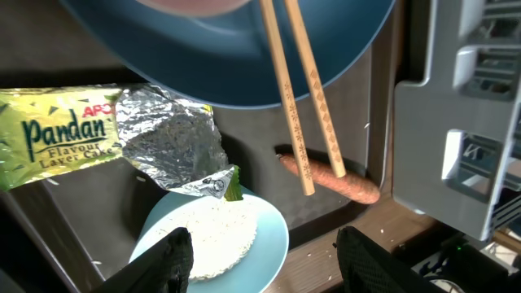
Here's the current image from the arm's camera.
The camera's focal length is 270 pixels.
Query: If the gripper has to get away from the bowl near (201, 56), which way should it move vertically in the image, down or up? Format: JSON
Result: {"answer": "down"}
Query: In the picture, does the path from the glossy yellow-green wrapper near (59, 126) to the bowl near (201, 56) go down or up? Format: JSON
Result: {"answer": "up"}
Query: Are the fingertips left or right of the glossy yellow-green wrapper near (59, 126) from this viewpoint? Format: JSON
Result: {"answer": "right"}
Query: If the bowl near (201, 56) stays put, which way does the glossy yellow-green wrapper near (59, 126) go to reach it, right or left? Format: JSON
Result: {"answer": "right"}
Query: Looking at this image, if the gripper moves 3 centimeters forward, will the fingertips travel beyond the glossy yellow-green wrapper near (59, 126)? Format: JSON
Result: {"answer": false}
